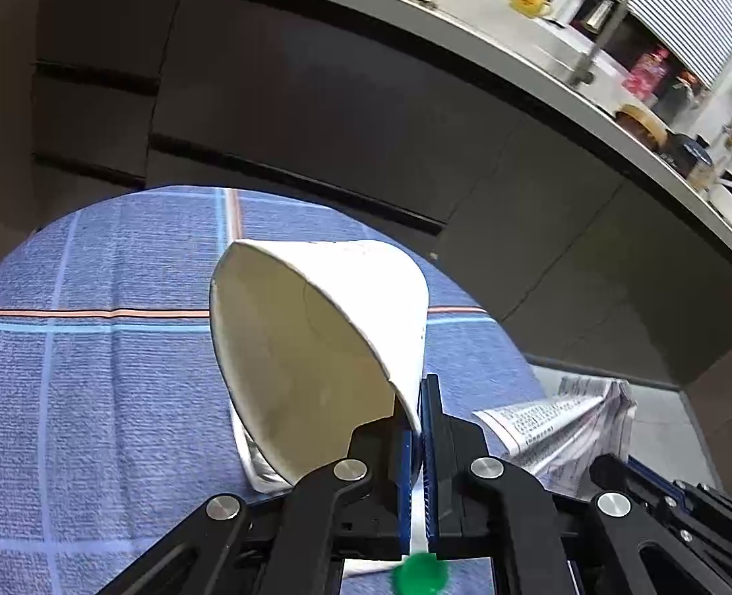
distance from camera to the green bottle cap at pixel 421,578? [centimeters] 21.3 cm
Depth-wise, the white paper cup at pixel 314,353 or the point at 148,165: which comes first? the white paper cup at pixel 314,353
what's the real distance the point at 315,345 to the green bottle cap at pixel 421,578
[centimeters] 18.4 cm
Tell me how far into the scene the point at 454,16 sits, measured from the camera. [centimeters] 98.6 cm
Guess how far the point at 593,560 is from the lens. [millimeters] 56 mm
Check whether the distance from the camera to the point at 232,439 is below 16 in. yes
